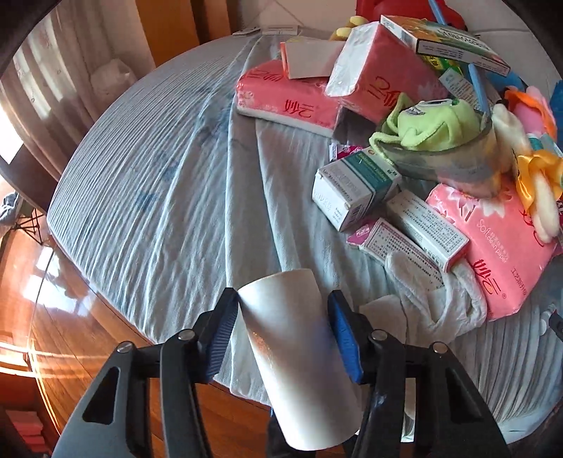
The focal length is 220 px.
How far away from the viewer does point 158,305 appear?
5.52 inches

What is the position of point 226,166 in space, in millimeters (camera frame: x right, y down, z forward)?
(-48, -63, 183)

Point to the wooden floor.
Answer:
[59,299]

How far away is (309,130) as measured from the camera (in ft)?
0.664

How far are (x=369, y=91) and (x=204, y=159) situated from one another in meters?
0.161

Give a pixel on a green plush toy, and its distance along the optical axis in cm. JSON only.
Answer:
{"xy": [432, 123], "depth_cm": 9.2}

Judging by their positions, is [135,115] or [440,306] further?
[135,115]

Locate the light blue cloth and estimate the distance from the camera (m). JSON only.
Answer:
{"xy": [158, 197], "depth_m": 0.177}

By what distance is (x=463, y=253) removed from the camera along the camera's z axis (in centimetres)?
11.2

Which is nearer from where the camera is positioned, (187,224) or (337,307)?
(337,307)

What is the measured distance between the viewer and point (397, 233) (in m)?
0.139

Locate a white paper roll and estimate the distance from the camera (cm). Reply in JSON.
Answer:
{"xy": [299, 356], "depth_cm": 8.9}

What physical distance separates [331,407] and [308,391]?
0.014 m

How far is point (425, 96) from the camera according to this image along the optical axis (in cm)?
14.0

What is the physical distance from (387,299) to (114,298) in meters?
0.218

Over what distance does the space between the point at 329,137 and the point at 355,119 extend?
1.90 inches

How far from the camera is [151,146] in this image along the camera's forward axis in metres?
0.209

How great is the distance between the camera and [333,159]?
0.617 ft

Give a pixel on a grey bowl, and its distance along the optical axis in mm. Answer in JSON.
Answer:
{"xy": [453, 165], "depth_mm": 98}

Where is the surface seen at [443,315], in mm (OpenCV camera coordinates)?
(111, 53, 109)

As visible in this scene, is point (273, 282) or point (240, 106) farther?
point (240, 106)

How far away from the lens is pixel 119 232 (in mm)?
166
